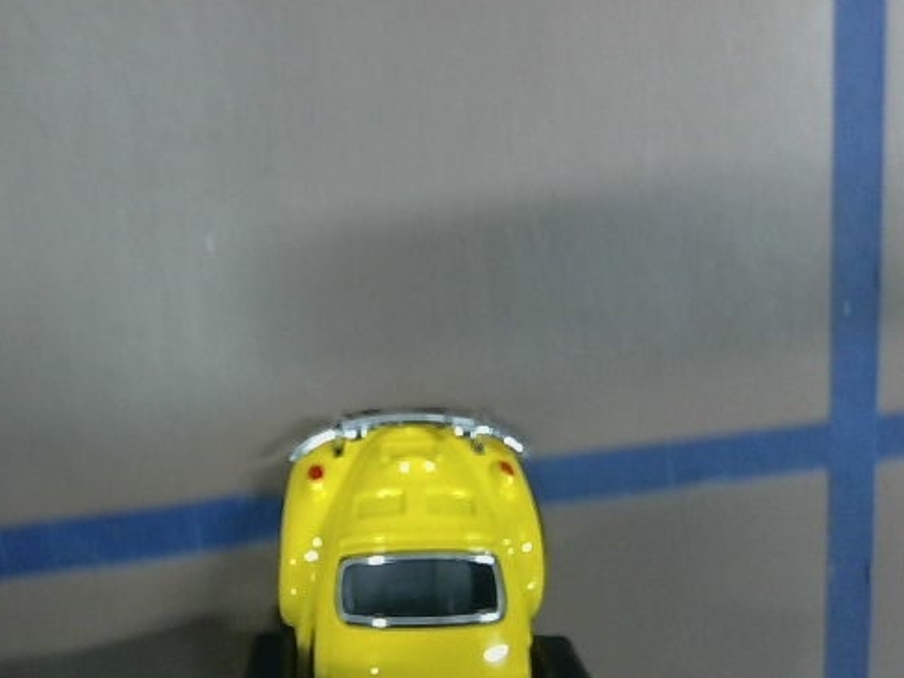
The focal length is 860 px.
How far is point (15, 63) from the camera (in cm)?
14.2
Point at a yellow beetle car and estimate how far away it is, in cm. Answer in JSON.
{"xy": [414, 541], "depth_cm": 13.3}
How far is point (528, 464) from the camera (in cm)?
16.3
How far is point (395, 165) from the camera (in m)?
0.149
